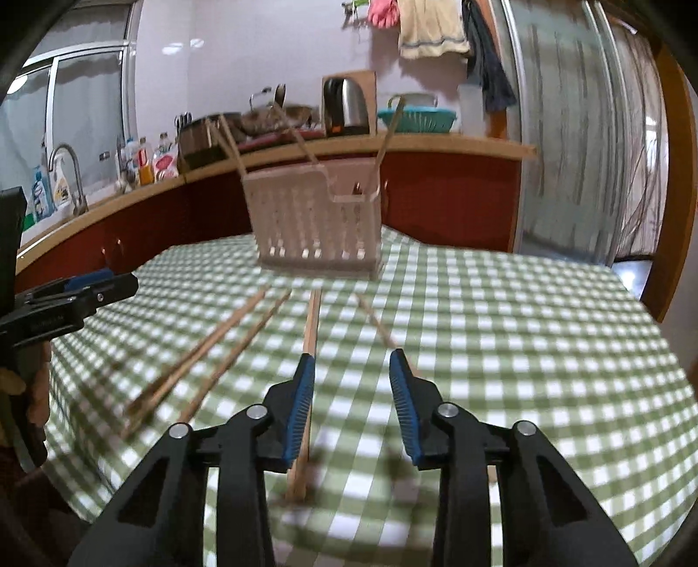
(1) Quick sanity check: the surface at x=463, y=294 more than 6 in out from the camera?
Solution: Yes
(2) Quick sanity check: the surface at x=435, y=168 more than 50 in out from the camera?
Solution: No
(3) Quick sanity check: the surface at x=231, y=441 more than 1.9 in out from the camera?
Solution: Yes
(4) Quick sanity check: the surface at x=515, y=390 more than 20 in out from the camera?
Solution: No
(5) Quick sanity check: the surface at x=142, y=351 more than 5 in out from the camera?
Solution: Yes
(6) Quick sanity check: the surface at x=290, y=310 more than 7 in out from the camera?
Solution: Yes
